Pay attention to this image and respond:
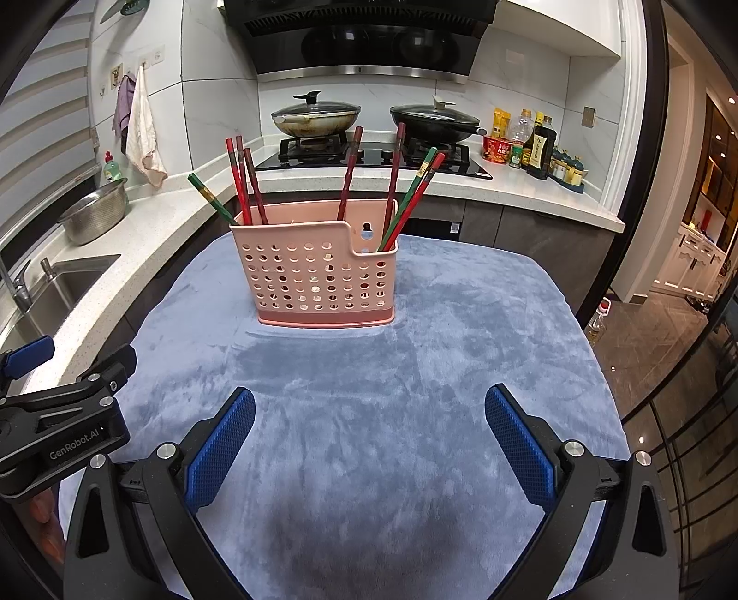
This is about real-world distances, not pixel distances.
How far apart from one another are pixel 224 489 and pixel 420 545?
18.4cm

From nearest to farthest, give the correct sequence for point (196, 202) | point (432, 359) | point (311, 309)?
point (432, 359), point (311, 309), point (196, 202)

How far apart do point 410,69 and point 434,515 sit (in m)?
1.33

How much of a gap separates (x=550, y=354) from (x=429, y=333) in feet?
0.55

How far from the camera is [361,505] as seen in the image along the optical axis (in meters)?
0.21

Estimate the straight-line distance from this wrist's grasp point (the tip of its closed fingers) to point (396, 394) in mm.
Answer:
170

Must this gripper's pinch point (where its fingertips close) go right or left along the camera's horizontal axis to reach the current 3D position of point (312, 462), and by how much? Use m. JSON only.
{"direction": "left", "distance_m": 0.056}

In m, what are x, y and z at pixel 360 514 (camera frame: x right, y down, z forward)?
(-0.008, 0.175, 0.200)

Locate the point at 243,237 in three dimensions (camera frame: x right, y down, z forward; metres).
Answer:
(-0.140, -0.080, 0.287)

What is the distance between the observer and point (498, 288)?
1.393 ft

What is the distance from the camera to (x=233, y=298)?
407 millimetres

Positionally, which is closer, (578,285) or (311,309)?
(311,309)

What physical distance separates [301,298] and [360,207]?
0.430ft

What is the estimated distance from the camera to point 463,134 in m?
0.81

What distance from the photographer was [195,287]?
0.43 meters

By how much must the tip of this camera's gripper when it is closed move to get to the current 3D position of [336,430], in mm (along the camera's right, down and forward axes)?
(-34, 81, 131)

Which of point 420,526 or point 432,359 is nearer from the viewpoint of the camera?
point 420,526

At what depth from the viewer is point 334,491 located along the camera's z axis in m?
0.22

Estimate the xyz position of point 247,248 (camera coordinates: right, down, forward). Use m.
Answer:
(-0.140, -0.071, 0.299)

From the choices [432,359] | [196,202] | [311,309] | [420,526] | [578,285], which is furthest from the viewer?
[578,285]

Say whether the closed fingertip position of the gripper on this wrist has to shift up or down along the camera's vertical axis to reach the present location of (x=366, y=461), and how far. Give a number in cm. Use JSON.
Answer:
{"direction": "down", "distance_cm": 10.2}

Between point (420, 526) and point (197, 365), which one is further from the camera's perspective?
point (197, 365)

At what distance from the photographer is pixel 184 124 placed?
57.2cm

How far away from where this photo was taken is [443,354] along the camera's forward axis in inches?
12.83

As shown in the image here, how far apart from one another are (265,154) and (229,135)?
0.597ft

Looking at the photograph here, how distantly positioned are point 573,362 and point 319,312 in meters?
0.34

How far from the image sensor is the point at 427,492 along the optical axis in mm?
213
